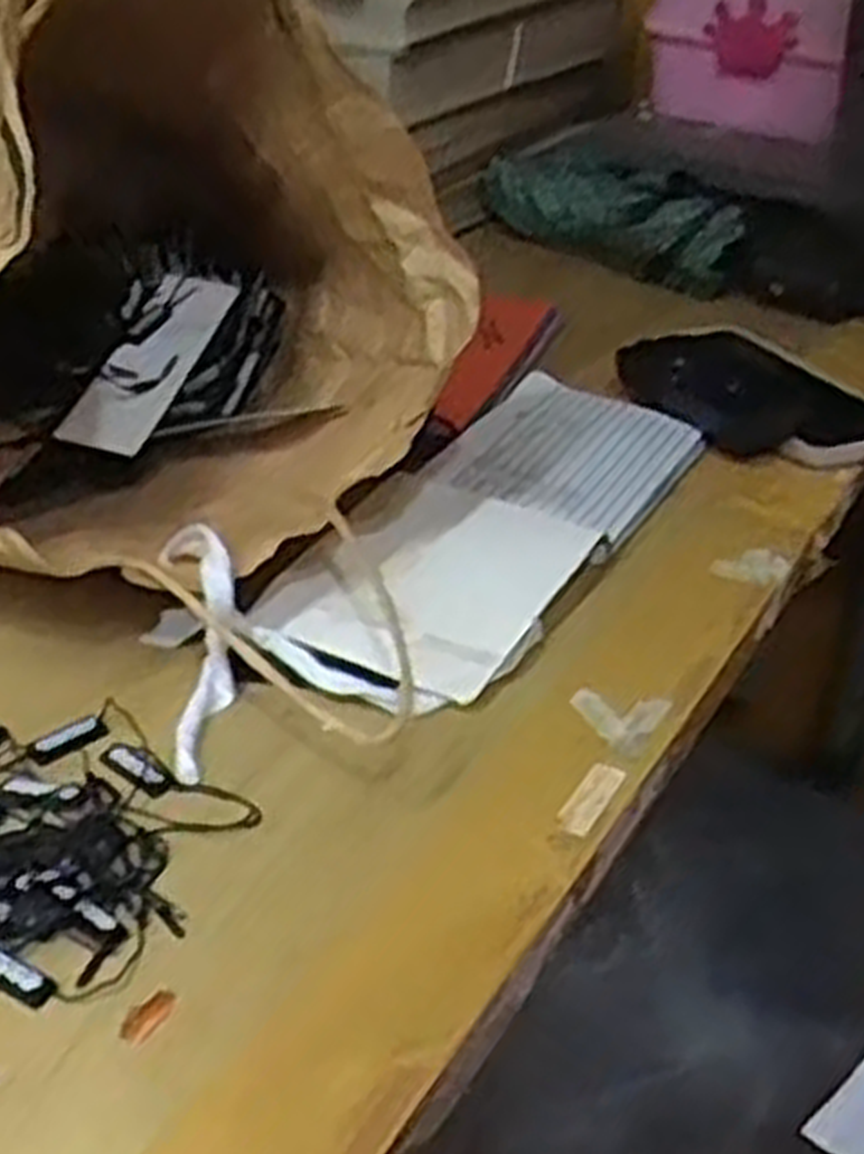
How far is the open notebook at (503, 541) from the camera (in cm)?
59.1
